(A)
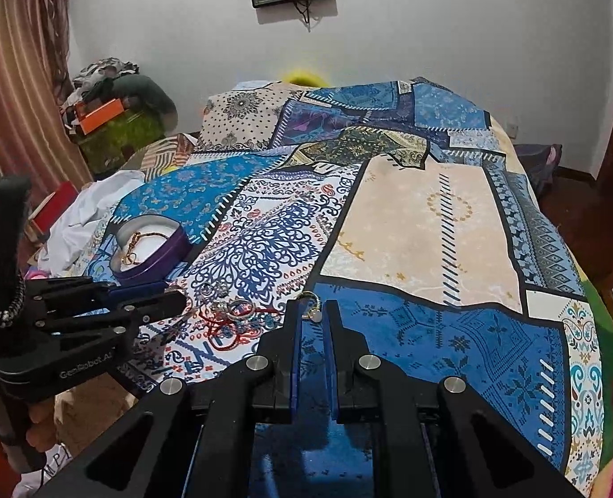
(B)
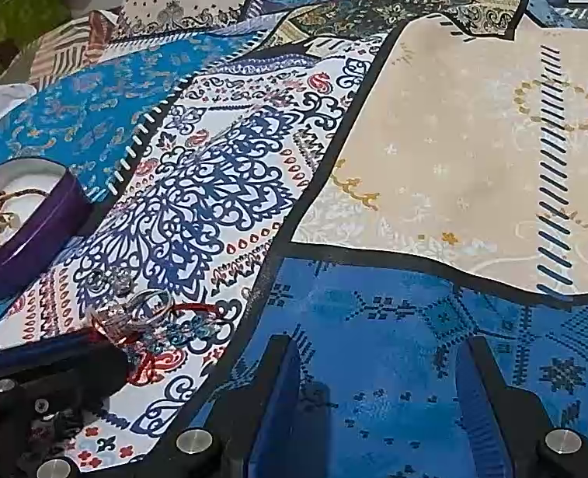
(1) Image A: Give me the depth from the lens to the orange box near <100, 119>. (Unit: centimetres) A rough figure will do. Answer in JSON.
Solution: {"answer_cm": 109}
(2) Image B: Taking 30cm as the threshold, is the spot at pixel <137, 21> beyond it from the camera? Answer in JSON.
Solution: {"answer": true}
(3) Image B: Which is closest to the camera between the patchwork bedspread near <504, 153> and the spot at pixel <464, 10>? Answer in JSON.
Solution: {"answer": "patchwork bedspread near <504, 153>"}
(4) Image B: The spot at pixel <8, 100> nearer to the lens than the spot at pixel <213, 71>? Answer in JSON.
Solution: {"answer": false}
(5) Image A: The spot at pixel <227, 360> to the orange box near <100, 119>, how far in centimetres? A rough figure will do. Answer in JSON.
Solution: {"answer_cm": 166}
